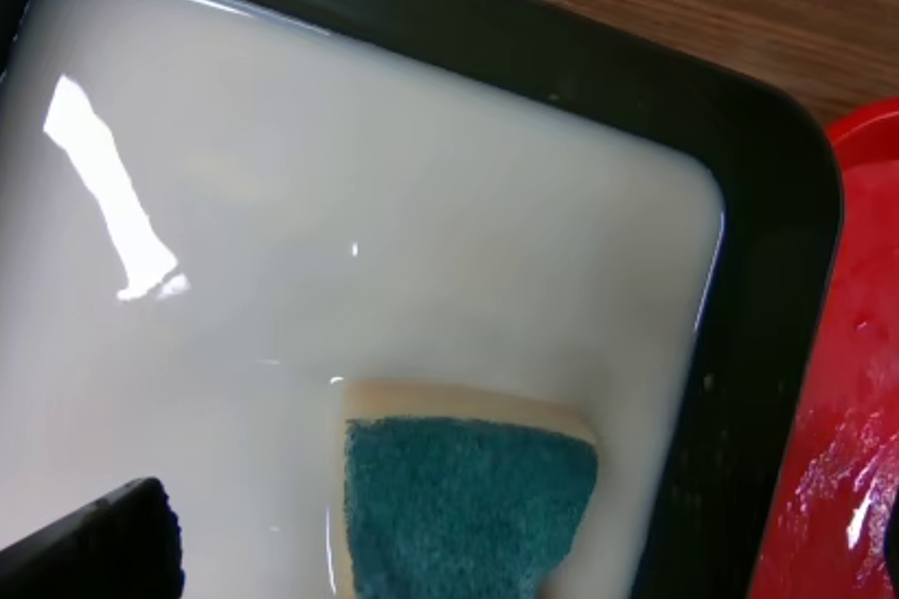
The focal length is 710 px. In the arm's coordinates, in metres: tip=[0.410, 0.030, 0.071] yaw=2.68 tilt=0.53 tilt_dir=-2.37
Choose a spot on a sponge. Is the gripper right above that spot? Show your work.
Sponge: at (468, 459)
Spot straight below the gripper: (481, 442)
Offset right in the image ≈ -0.003 m
Offset up in the image ≈ -0.004 m
Image right, in the arm's axes = (cos(yaw), sin(yaw)) = (cos(2.68), sin(2.68)) = (-0.895, 0.445)
Image up, in the arm's axes = (-sin(yaw), cos(yaw)) = (-0.445, -0.895)
Move = offset right * image right + offset up * image up = -0.003 * (-0.895, 0.445) + (-0.004) * (-0.445, -0.895) = (0.004, 0.002) m
New position = tip + move = (0.410, 0.030) + (0.004, 0.002) = (0.414, 0.032) m
Distance to move = sqrt(0.004^2 + 0.002^2) = 0.004 m
Lined up (within 0.02 m)? 0.004 < 0.02, so yes
